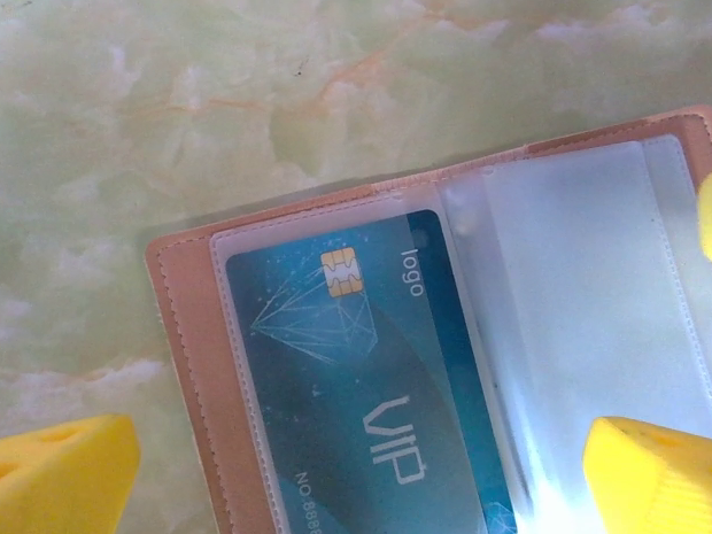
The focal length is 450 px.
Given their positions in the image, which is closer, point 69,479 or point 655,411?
point 69,479

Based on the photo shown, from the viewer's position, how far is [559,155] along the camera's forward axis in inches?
5.00

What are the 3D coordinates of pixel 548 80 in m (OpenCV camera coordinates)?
(0.055, -0.054, 0.129)

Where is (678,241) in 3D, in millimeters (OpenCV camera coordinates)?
(92, -7, 128)

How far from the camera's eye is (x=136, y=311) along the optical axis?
114 millimetres

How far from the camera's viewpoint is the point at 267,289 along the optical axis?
0.114 metres

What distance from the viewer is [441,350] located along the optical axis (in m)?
0.116

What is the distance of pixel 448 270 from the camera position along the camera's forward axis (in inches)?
4.65

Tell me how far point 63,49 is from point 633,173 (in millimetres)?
159

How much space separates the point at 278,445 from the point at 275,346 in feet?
0.082

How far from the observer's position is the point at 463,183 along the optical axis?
0.122 m

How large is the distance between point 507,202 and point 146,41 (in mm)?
106

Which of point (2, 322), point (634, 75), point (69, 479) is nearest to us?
point (69, 479)

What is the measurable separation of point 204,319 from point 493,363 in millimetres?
76

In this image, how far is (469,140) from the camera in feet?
0.412

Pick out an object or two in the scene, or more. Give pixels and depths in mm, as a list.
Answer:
- teal card (355,419): 113 mm

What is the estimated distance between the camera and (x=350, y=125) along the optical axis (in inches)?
4.84

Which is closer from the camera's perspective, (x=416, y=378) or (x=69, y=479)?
(x=69, y=479)
